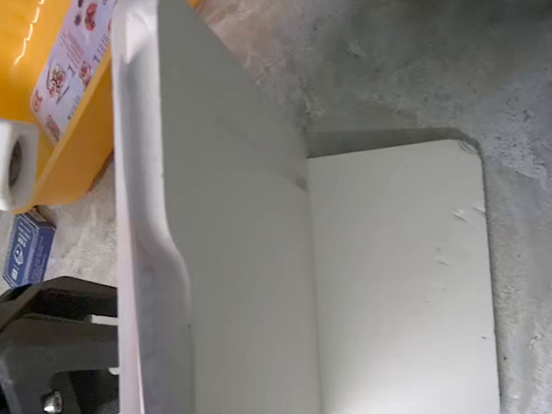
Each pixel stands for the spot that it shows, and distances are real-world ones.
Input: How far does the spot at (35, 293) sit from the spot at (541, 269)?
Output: 0.245m
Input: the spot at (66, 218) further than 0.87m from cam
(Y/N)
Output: N
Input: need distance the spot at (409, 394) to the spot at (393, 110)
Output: 0.157m
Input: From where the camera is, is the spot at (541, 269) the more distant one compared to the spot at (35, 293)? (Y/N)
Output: Y
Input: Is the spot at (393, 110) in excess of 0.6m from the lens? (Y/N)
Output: N
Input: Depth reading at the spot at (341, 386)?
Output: 0.291m
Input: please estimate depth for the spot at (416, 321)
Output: 0.271m
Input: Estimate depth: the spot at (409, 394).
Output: 0.271m
